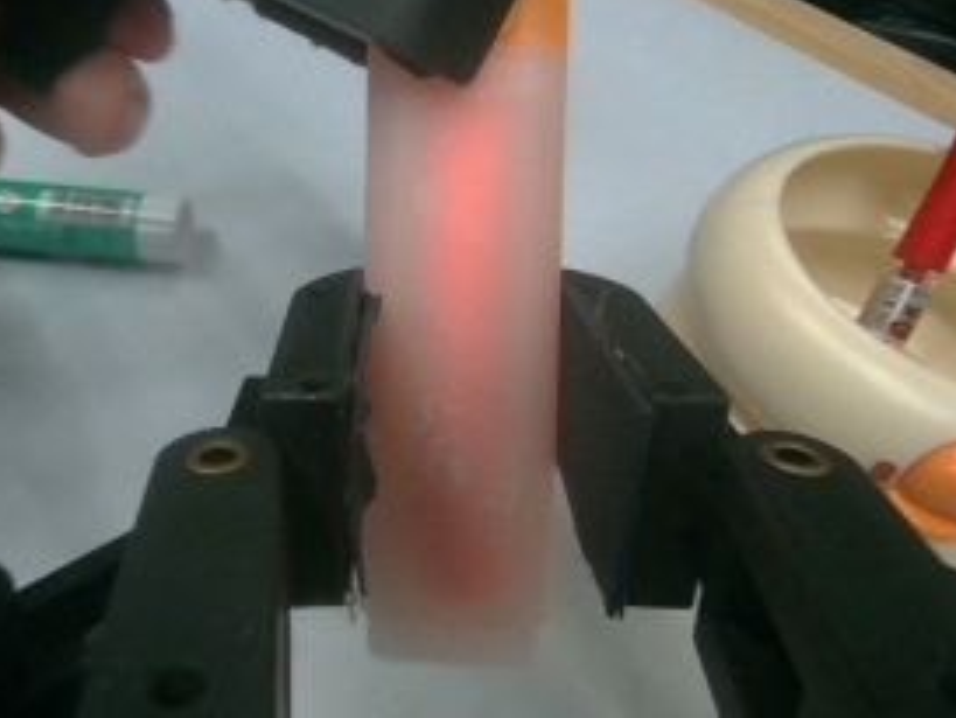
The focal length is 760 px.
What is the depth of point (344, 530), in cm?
7.6
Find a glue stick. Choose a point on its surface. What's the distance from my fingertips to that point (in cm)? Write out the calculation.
Where the fingertips would meet: at (444, 341), depth: about 11.2 cm
Glue stick: at (463, 169), depth: about 8.7 cm
Forward = object depth - fingertip depth = 8.7 - 11.2 = -2.5 cm
Right of the fingertips: about 0.0 cm
Down from the fingertips: about -2.1 cm
Straight-line distance = sqrt(forward^2 + right^2 + down^2) = sqrt((-2.5)^2 + 0.0^2 + (-2.1)^2) = 3.3 cm
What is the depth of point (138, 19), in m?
0.13
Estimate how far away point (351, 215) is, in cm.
30.4
